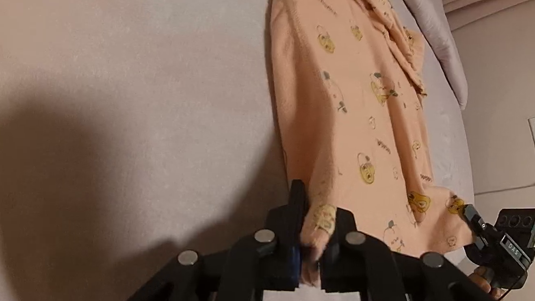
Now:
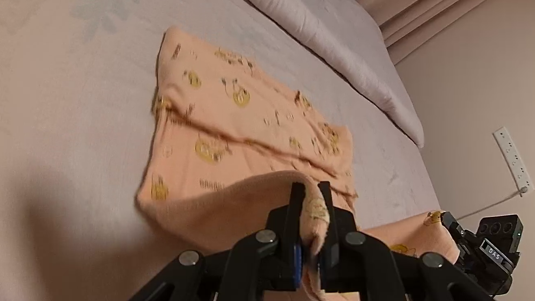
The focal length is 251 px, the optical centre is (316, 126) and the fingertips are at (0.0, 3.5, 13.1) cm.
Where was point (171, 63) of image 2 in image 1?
out of view
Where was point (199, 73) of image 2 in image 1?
out of view
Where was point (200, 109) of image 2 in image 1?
out of view
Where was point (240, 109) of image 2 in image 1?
out of view
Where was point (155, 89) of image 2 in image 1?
out of view
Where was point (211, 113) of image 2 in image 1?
out of view
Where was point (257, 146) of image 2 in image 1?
[360, 4]
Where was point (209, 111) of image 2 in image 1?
out of view
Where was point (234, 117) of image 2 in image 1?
out of view
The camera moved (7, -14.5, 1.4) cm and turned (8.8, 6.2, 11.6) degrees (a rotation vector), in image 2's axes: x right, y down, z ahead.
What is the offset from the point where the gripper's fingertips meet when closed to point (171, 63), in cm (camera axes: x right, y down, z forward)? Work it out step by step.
In image 1: out of view, so can't triangulate
Estimated depth ≈ 24.4 cm
Right of the camera ≈ -16.5 cm
Down from the camera ≈ -7.2 cm
Offset = (right, down, depth) - fingertips = (-16.5, -7.2, 24.4) - (0.0, 3.5, 13.1) = (-16.5, -10.7, 11.3) cm
If I closed now, would that point be between the fingertips? no
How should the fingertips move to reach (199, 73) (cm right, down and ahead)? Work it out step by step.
In image 1: out of view, so can't triangulate
Estimated depth ≈ 27.2 cm
Right of the camera ≈ -14.0 cm
Down from the camera ≈ -6.3 cm
Offset = (right, down, depth) - fingertips = (-14.0, -6.3, 27.2) - (0.0, 3.5, 13.1) = (-14.0, -9.8, 14.1) cm
If I closed now, would that point be between the fingertips? no
